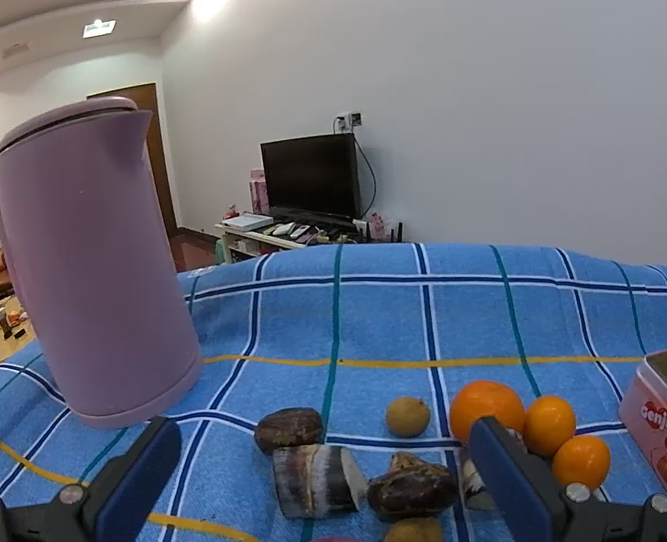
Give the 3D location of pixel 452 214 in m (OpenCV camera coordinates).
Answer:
(0.530, -0.266, 1.487)

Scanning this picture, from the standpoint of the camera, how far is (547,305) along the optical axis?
27.4 centimetres

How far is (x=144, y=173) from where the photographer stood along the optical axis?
21.5 cm

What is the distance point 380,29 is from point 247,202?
176.9cm

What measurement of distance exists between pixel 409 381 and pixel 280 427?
0.11 m

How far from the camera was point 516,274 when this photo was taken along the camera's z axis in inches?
11.68

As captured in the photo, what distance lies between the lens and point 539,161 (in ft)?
3.67

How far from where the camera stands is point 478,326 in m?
0.27

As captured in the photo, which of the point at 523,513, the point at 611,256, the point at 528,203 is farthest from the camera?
the point at 528,203

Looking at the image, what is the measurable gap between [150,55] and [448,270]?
4.75 metres

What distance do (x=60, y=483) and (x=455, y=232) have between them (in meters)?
1.57

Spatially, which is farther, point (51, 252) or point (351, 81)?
point (351, 81)

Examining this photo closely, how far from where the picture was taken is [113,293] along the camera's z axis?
0.20 metres

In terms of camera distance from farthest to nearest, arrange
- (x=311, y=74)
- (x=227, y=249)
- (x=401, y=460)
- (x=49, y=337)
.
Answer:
(x=227, y=249), (x=311, y=74), (x=49, y=337), (x=401, y=460)

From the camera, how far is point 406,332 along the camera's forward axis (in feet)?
0.91

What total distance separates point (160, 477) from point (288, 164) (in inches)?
80.57

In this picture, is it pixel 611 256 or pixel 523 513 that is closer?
pixel 523 513

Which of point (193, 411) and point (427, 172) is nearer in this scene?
point (193, 411)

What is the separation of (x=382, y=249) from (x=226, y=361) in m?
0.18

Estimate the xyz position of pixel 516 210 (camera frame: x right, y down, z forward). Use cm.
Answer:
(73.6, -26.5, 125.3)

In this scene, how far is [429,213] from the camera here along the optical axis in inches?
62.03

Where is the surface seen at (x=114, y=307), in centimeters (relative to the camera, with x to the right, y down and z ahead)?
(-14.5, 2.0, 19.7)

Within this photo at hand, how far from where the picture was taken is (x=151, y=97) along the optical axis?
3523 mm
